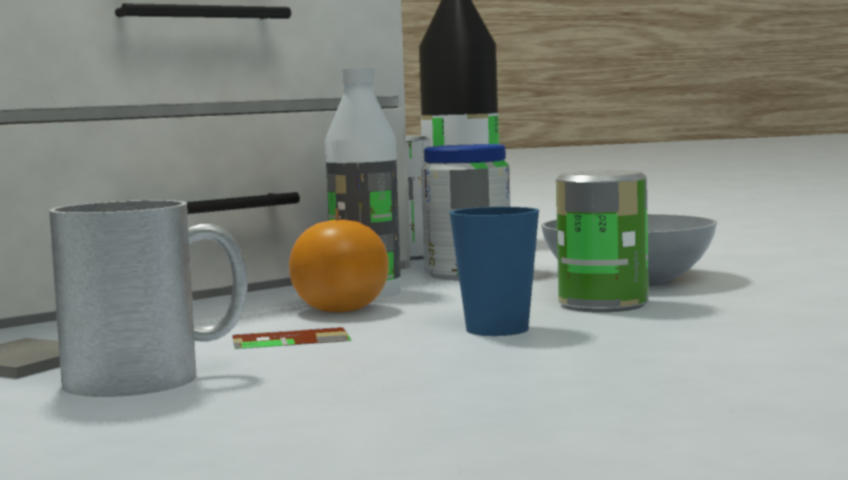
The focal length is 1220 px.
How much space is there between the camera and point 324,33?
45.91 inches

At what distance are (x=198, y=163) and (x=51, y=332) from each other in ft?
0.679

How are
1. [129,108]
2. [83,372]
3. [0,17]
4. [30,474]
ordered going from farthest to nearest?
[129,108], [0,17], [83,372], [30,474]

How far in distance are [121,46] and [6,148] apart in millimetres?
133

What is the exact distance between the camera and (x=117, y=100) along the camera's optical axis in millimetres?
1036

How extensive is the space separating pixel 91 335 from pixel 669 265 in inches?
20.94

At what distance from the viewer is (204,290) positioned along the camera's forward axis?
1.116m

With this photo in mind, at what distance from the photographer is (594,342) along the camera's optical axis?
0.866m

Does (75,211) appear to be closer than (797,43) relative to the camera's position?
Yes

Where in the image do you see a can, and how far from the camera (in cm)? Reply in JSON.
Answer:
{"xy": [602, 240], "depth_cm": 96.9}

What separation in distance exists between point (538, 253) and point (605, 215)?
0.383 m

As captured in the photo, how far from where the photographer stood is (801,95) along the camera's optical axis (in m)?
4.041

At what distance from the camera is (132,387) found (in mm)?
753

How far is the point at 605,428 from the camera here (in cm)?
64.6

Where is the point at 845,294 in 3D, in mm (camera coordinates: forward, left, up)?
(1025, -354, -46)

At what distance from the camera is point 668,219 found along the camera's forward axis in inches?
46.79

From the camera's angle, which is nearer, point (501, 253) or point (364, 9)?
point (501, 253)

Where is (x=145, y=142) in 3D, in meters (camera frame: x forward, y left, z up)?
(1.056, 0.241, 0.084)

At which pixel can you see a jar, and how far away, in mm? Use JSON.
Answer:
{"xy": [456, 189], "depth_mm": 1157}
